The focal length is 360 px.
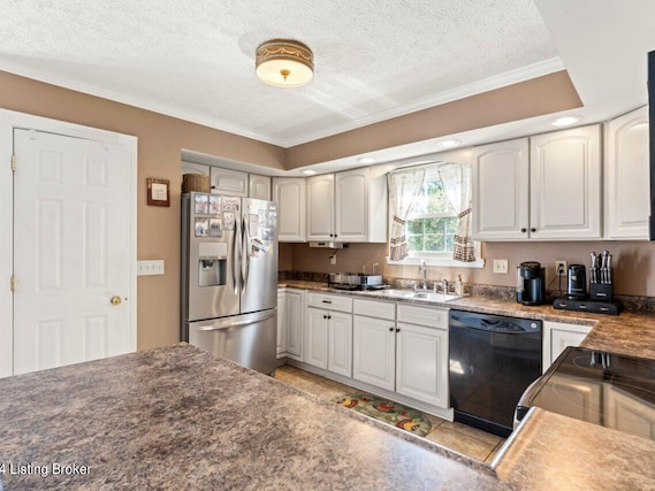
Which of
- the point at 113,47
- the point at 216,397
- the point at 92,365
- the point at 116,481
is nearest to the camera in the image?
the point at 116,481

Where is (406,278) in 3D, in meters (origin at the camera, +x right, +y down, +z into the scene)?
(0.79, 0.33, 3.61)

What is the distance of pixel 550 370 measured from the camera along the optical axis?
1.26m

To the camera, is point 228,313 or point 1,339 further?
point 228,313

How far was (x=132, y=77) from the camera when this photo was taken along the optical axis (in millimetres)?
2490

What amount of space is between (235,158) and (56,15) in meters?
1.80

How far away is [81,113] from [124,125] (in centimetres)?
28

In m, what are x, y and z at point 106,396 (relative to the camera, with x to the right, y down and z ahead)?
(-0.53, 0.36, 0.88)

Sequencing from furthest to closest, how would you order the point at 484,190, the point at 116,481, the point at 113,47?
the point at 484,190, the point at 113,47, the point at 116,481

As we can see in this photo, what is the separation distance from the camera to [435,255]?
3471 millimetres

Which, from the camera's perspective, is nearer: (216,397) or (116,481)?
(116,481)

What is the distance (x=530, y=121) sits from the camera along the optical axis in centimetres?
232

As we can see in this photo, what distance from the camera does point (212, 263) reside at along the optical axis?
3.20 m

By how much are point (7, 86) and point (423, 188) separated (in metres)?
3.24

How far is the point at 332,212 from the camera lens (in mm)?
3945

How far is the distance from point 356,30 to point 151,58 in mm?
1266

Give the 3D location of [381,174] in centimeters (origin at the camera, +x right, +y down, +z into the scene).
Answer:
(54, -71, 360)

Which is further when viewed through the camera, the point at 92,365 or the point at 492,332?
the point at 492,332

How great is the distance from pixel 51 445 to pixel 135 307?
235cm

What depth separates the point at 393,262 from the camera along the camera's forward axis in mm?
3719

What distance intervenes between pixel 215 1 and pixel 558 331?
258cm

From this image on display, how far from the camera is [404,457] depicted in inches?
24.0

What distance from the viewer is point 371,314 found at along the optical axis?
10.4 ft
